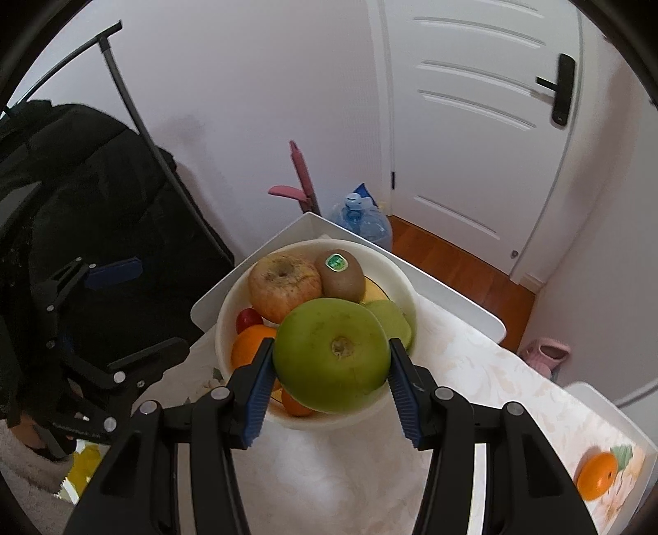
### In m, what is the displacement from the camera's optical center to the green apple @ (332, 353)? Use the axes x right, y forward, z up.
(0.001, 0.089, -0.027)

